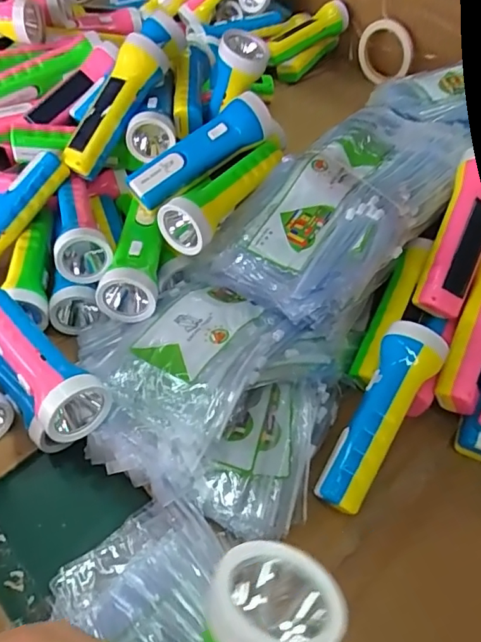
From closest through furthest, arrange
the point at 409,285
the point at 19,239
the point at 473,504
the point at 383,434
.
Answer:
the point at 383,434 → the point at 473,504 → the point at 409,285 → the point at 19,239

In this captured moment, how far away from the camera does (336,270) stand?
44.2 centimetres

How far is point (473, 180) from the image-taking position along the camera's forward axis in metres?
0.471

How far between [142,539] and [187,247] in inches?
10.17

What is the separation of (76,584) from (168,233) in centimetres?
29.8

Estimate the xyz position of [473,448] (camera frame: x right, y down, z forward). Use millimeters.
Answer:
(205, 112, 447)

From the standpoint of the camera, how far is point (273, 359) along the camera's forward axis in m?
0.428

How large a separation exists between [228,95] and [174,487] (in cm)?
40.1

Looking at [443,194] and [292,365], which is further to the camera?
[443,194]

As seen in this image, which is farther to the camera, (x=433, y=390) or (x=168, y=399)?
(x=433, y=390)

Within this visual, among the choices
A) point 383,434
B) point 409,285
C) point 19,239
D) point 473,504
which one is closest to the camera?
point 383,434

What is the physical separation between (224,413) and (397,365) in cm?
14.6

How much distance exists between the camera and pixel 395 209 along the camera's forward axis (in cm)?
46.7

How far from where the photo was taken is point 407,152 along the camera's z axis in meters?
0.519

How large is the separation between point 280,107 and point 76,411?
68.3 cm

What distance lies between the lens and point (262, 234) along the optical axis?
0.482m

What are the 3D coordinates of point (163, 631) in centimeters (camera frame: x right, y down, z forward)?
(-5.1, 20.7, 33.8)

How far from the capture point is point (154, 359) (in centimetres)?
44.0

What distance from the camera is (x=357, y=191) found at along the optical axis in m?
0.497

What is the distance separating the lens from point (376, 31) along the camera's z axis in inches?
32.21

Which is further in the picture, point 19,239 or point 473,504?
point 19,239

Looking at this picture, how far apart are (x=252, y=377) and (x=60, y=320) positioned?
22.3 centimetres

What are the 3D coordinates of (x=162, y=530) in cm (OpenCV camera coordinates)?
(-5.9, 15.9, 38.5)
